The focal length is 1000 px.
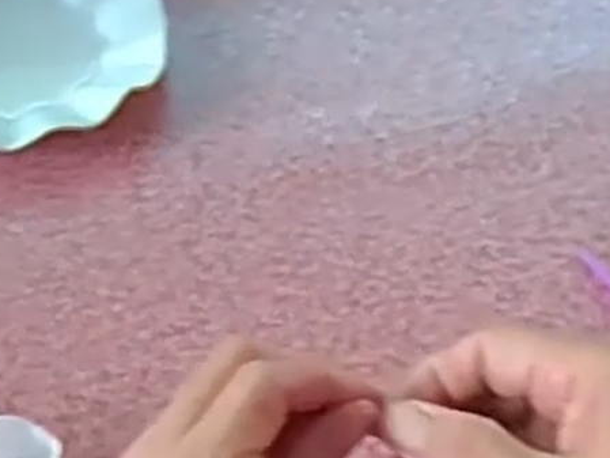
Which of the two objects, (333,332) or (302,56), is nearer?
(333,332)

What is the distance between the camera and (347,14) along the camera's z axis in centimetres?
62.7

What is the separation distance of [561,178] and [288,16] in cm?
18.9

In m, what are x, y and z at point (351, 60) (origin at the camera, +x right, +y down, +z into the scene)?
(0.026, -0.099, 0.602)

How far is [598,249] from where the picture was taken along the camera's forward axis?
0.526 m

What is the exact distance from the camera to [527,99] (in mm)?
592

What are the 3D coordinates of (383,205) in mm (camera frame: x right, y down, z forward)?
(39, -12, 529)

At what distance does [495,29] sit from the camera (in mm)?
629

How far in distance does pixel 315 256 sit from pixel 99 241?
0.355ft

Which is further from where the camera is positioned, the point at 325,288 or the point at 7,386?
the point at 325,288

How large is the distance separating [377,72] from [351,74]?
15mm

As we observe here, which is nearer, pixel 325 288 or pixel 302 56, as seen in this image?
pixel 325 288

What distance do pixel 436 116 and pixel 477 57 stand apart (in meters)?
0.058

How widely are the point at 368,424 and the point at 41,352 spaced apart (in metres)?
0.188

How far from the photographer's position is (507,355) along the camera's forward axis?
32.5cm

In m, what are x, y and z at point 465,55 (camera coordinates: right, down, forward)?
(0.092, -0.102, 0.612)

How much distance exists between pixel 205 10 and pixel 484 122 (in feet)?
0.590

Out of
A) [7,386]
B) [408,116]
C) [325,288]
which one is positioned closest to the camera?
[7,386]

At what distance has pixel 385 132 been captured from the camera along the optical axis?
56.4 cm

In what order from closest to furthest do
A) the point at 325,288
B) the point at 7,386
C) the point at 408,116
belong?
1. the point at 7,386
2. the point at 325,288
3. the point at 408,116

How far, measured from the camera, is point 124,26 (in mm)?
585

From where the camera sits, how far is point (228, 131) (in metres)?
0.554

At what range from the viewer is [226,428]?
0.300m
